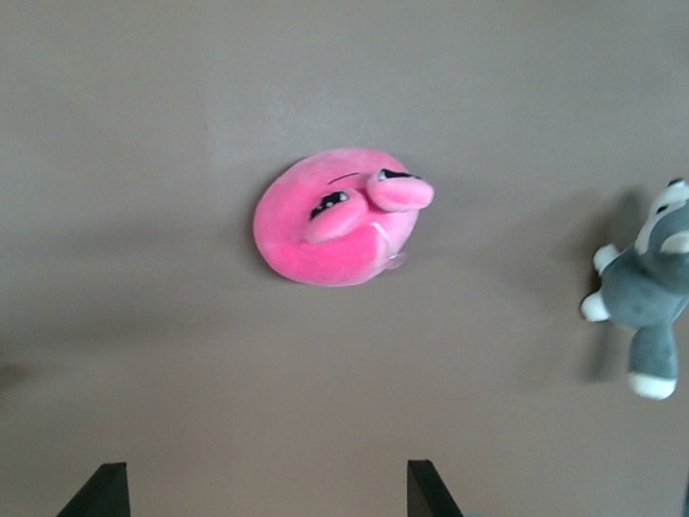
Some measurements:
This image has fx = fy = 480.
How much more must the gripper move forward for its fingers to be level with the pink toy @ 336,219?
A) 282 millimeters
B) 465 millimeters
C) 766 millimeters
A
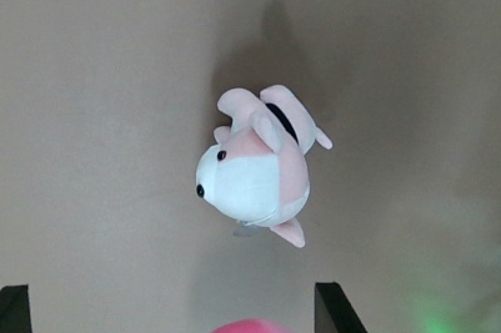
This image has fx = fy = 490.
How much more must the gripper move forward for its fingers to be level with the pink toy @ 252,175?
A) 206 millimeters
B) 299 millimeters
B
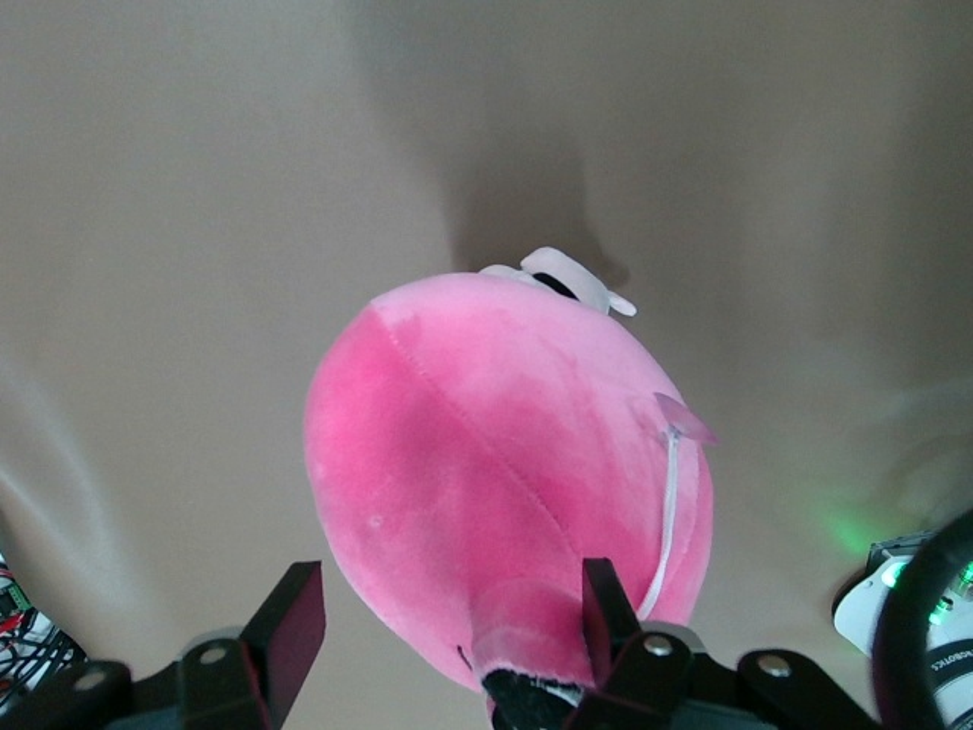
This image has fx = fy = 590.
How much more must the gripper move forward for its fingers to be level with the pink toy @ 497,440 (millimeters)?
18 millimeters
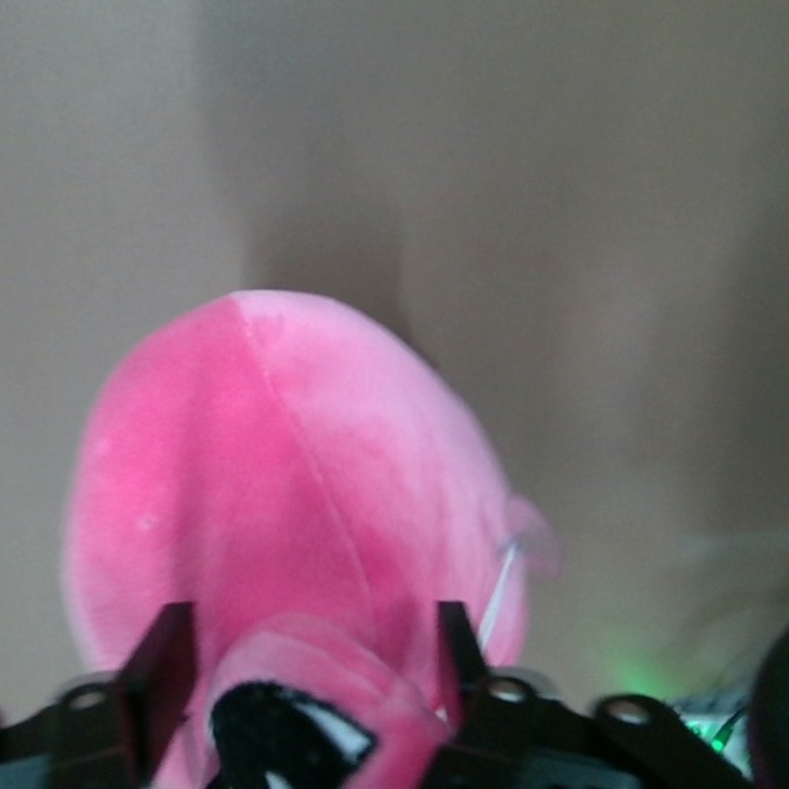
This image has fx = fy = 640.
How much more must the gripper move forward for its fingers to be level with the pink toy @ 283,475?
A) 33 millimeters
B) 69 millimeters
A
